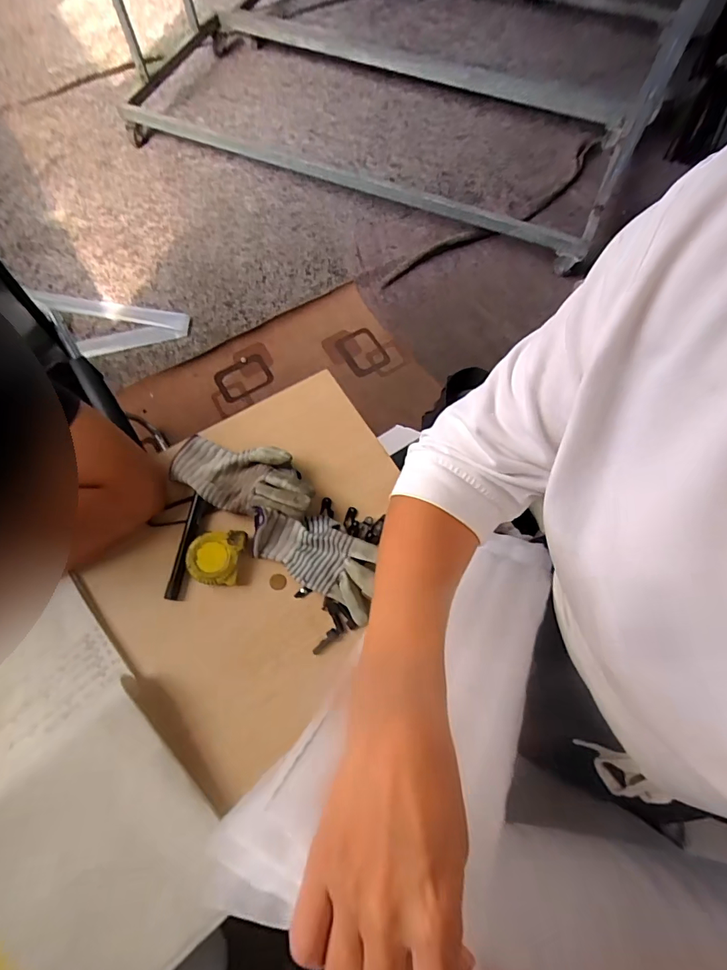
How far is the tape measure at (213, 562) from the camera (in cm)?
56.1
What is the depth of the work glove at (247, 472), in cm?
58.8
